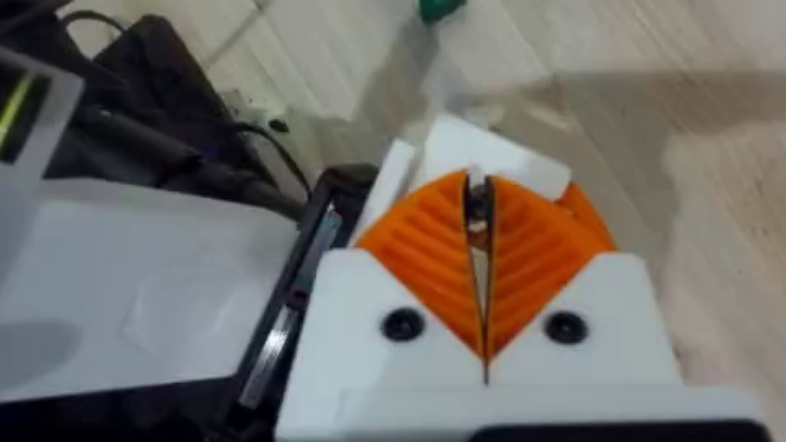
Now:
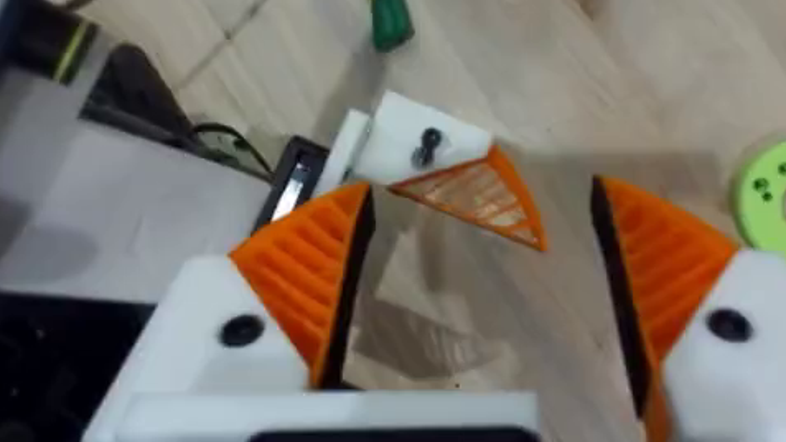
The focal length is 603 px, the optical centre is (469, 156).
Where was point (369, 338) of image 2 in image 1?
hidden
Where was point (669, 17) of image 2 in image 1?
out of view
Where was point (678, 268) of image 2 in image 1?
on the gripper
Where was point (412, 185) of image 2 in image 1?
moved
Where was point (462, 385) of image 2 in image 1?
hidden
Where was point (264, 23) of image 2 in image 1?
out of view
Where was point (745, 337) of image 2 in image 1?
on the gripper
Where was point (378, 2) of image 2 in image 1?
out of view
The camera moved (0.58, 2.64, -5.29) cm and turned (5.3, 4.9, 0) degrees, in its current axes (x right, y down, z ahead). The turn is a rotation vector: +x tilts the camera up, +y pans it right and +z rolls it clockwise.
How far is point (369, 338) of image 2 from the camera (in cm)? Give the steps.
In image 1: hidden, so can't triangulate
Depth by eye: about 45.2 cm
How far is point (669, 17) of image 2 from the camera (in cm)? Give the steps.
In image 1: out of view, so can't triangulate
Depth by eye: about 42.4 cm
